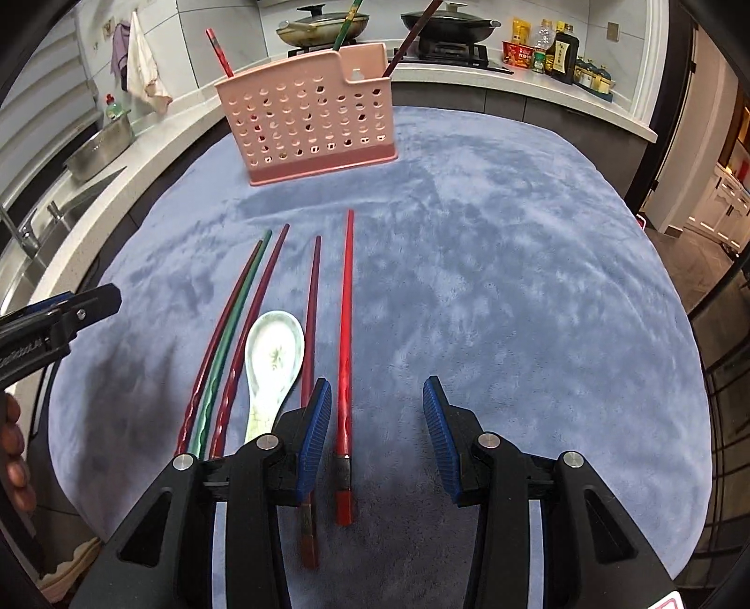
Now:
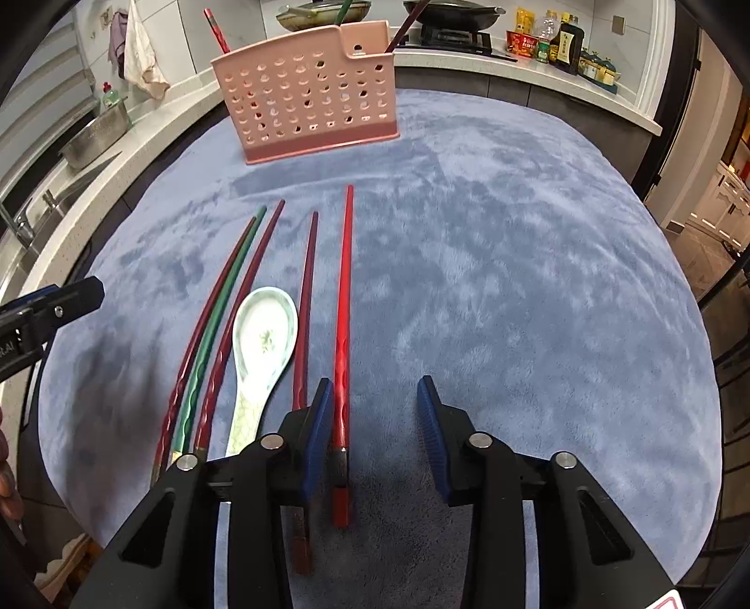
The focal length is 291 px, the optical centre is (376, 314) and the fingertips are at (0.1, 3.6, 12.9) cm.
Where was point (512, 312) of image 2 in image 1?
[499, 331]
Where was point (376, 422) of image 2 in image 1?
[375, 432]
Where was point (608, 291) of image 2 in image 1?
[594, 308]
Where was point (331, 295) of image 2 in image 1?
[334, 317]
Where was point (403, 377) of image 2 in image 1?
[399, 392]
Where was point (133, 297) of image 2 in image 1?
[145, 314]
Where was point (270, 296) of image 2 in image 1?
[279, 318]
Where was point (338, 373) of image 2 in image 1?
[341, 388]
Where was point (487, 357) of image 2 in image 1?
[476, 373]
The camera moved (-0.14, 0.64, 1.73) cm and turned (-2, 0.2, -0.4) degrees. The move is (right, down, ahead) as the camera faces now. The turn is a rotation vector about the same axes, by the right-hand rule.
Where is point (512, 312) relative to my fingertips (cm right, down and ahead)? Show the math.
Match in image 1: (499, 331)
Lens distortion: too large to triangulate
Depth by eye ~ 16.1 cm
Right of the camera ~ 8.1 cm
Down from the camera ~ -0.2 cm
From the fingertips = (right, down, depth) - fingertips = (8.1, -0.2, 16.1) - (0.1, 3.6, 12.9) = (8.0, -3.8, 3.2) cm
Would closing now pinch that exact spot? no
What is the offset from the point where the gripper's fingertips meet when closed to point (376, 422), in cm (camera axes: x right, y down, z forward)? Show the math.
Match in image 1: (375, 432)
Lens distortion: small
Without the rotation = (375, 432) rotated by (2, -0.2, 0.4) degrees = (373, 420)
Parallax in x = 373 - 376 = -3 px, too small to triangulate
Depth by eye ~ 13.8 cm
Right of the camera ~ 0.0 cm
Down from the camera ~ 5.3 cm
From the fingertips = (right, down, depth) - fingertips = (0.0, 5.3, 13.8) - (0.1, 3.6, 12.9) = (-0.1, 1.7, 0.9) cm
Would closing now pinch that exact spot? no
